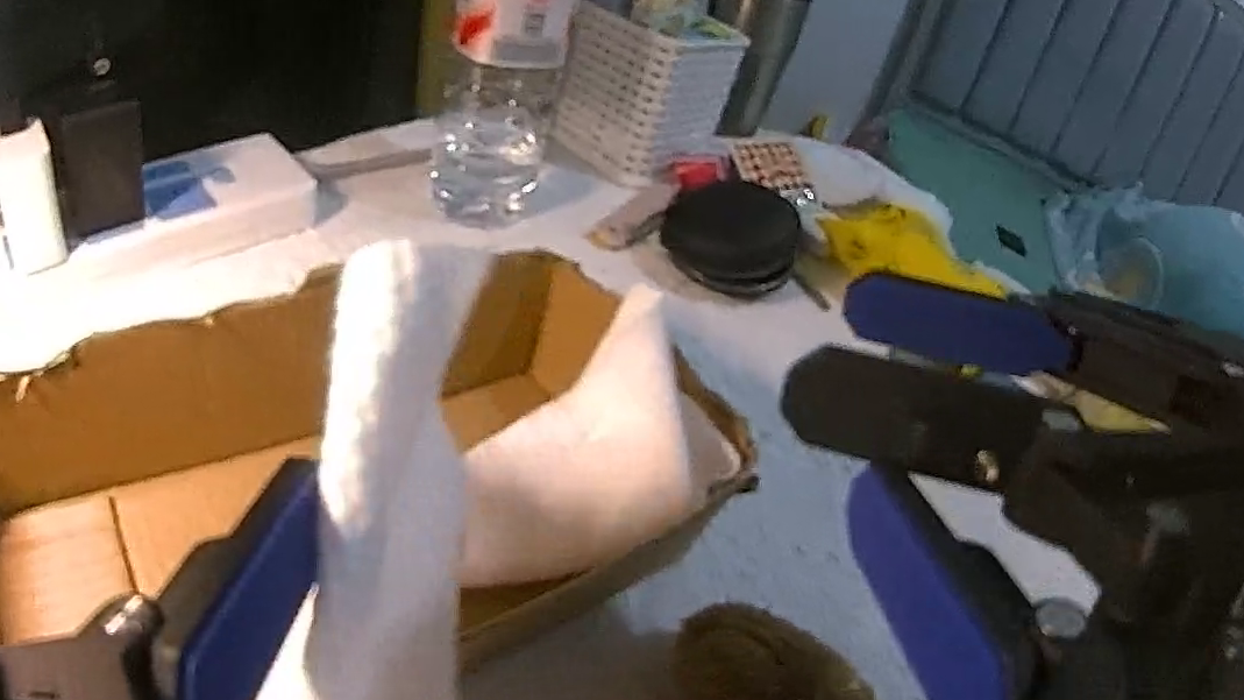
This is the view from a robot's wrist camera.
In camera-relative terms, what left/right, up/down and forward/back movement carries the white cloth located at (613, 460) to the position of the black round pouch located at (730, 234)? 75 mm right, 84 mm up and 187 mm forward
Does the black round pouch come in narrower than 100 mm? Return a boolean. True
